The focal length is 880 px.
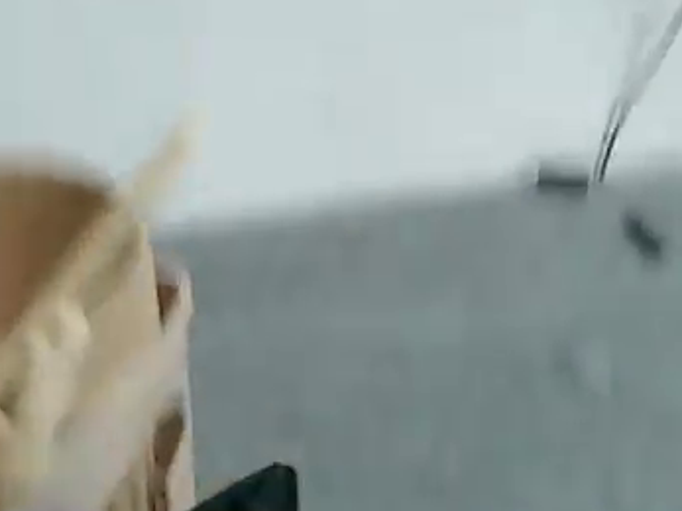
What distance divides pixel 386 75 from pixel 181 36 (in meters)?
0.127

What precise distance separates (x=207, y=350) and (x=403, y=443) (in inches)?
4.60

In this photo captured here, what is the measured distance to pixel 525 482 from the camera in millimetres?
373

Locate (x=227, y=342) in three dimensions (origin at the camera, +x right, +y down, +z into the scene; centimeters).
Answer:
(-5.9, 4.5, 45.3)

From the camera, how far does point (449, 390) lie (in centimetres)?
42.6

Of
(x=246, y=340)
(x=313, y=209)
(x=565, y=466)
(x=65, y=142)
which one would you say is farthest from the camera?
(x=313, y=209)

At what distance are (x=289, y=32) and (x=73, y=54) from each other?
120 millimetres

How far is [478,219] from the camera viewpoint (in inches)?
22.64

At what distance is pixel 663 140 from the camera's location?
65.4 centimetres

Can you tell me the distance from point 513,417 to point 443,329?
2.96 inches

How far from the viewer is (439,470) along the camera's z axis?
14.85 inches

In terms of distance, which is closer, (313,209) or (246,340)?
(246,340)

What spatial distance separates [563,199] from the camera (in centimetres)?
60.0

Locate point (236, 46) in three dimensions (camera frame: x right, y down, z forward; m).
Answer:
(-0.059, -0.118, 0.512)

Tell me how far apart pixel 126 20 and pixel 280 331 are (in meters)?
0.185

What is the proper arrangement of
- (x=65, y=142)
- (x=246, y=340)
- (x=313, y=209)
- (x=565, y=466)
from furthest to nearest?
(x=313, y=209)
(x=65, y=142)
(x=246, y=340)
(x=565, y=466)

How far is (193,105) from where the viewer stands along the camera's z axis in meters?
0.520

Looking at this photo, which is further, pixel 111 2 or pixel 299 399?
pixel 111 2

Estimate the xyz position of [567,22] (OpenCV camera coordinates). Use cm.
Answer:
(14.5, -14.8, 57.8)

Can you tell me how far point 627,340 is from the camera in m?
0.466

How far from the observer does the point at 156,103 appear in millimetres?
513

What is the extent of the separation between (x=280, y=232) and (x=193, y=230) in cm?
5.3

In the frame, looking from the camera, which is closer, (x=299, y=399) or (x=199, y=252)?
(x=299, y=399)
